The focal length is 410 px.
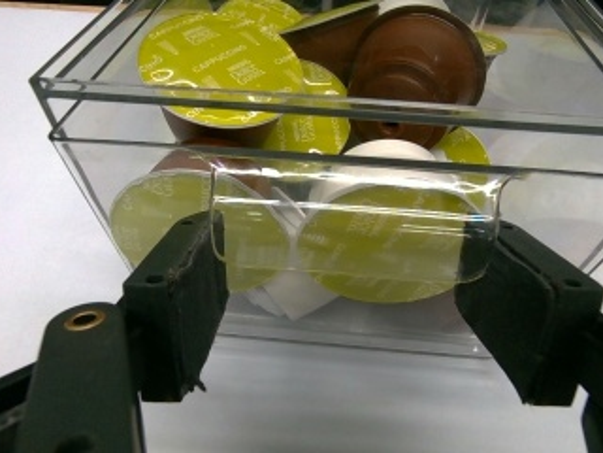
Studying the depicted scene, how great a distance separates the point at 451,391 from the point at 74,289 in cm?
17.1

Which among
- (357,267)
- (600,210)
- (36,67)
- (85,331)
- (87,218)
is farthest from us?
(36,67)

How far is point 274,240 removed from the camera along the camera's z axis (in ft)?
0.283

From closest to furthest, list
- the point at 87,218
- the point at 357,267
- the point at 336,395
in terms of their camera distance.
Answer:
the point at 357,267 < the point at 336,395 < the point at 87,218

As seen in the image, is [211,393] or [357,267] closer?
[357,267]

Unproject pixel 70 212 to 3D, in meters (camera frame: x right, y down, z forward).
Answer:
(-0.125, -0.008, 0.222)

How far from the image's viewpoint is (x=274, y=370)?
0.545 ft

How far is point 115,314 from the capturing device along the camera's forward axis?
0.067 metres

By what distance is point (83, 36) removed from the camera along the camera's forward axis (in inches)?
4.54

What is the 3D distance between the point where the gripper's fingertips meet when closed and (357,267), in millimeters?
26

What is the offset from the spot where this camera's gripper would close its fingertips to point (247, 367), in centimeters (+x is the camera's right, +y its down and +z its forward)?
(-3.3, 5.1, 5.5)

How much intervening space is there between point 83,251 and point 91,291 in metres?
0.025

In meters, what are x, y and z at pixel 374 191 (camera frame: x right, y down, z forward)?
(0.015, -0.007, 0.083)

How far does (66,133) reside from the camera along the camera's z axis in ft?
0.354

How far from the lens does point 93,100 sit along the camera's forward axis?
4.02 inches

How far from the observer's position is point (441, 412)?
0.155m

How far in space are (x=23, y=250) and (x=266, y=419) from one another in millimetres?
149

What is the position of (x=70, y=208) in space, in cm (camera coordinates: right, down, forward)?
(-12.6, -1.0, 22.4)

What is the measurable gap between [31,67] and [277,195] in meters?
0.338

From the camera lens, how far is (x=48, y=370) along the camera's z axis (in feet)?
0.184

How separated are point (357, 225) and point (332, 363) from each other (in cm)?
10.2

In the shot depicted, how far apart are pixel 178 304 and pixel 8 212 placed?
20.5 centimetres

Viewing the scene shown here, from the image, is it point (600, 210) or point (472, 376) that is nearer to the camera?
point (600, 210)

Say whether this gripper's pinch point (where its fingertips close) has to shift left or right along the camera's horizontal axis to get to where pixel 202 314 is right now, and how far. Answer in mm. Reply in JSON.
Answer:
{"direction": "left", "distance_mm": 31}

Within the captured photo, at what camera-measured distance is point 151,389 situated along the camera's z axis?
0.246ft

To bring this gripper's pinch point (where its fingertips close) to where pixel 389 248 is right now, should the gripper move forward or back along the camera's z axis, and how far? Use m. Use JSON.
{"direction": "back", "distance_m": 0.028}

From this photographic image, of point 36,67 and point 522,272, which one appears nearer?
point 522,272
